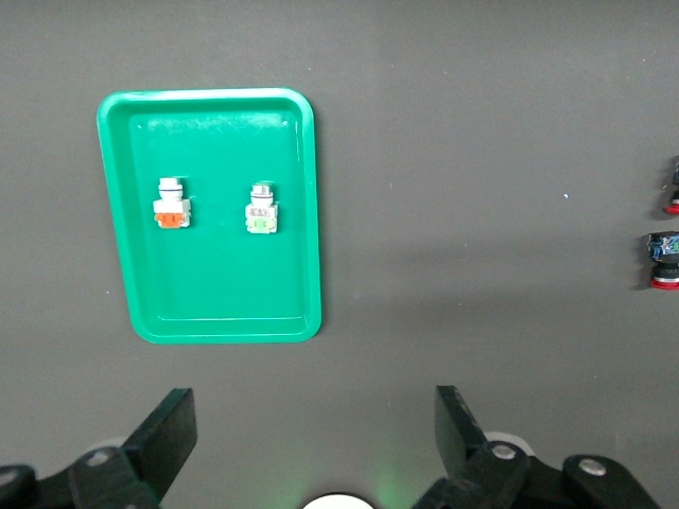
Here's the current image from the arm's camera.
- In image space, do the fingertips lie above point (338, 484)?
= yes
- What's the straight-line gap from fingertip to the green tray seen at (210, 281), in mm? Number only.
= 449
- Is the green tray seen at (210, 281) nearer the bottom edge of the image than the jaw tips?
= no
